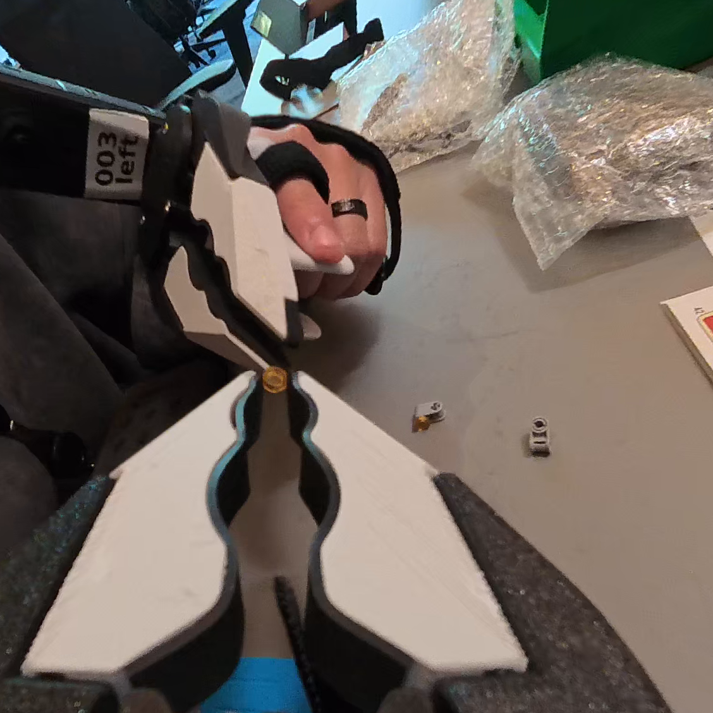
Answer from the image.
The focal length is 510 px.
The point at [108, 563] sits 6.8 centimeters from the camera.
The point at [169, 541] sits 7.4 centimeters from the camera.
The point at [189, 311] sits 19.8 centimeters from the camera.
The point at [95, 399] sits 36.4 centimeters from the camera.
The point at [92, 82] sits 108.3 centimeters from the camera.
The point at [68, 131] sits 21.9 centimeters from the camera.
